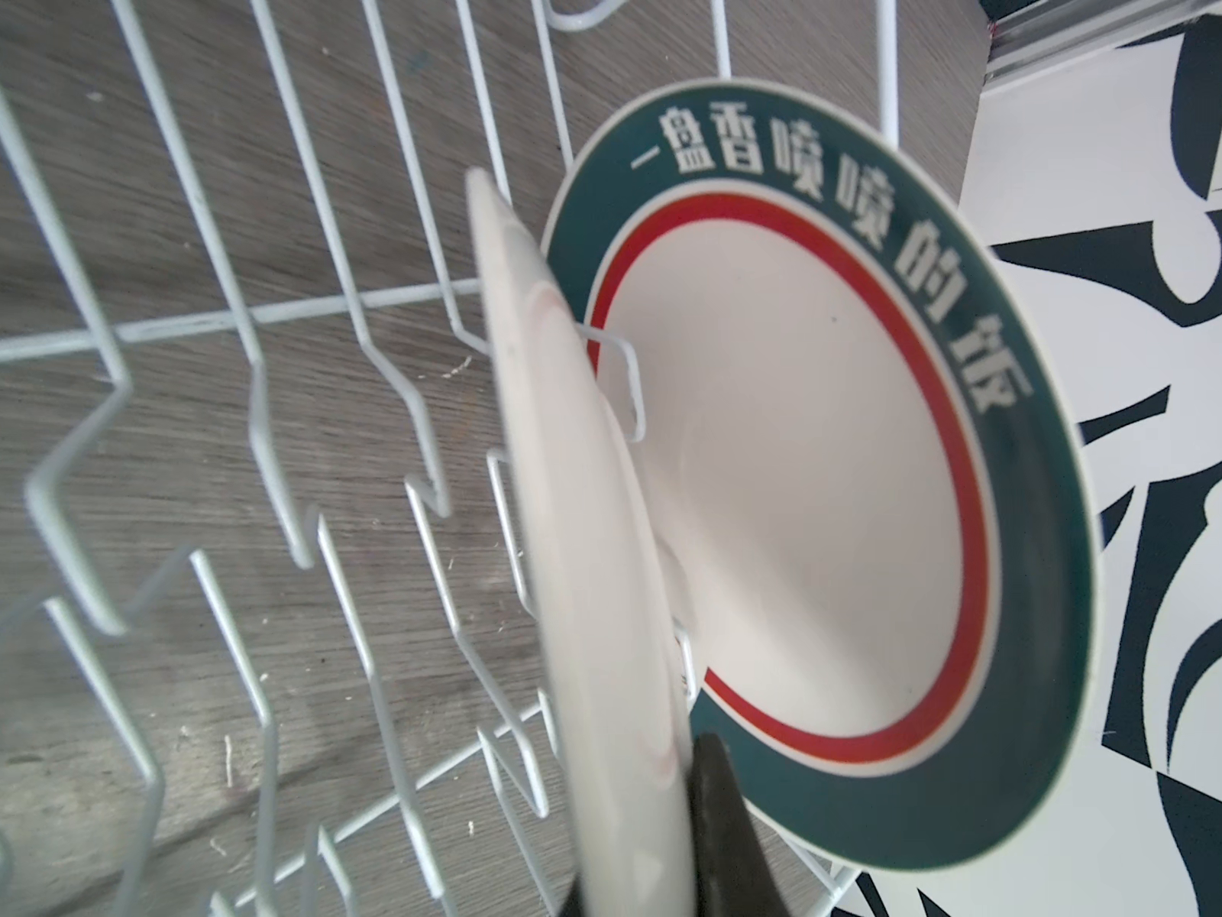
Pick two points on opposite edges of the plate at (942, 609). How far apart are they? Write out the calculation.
True size ≈ 15.2 cm
Edges: (729, 81), (968, 857)
Size in pixels = √((968 − 729)² + (857 − 81)²) = 812 px
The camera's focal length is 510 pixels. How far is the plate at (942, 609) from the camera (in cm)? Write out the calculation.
Depth = focal length × true size ÷ size in pixels = 510 × 15.2 ÷ 812 = 9.5 cm
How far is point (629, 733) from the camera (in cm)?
6.6
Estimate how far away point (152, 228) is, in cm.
13.4
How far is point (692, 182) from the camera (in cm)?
11.3
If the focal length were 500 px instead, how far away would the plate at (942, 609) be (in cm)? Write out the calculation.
Depth = focal length × true size ÷ size in pixels = 500 × 15.2 ÷ 812 = 9.4 cm
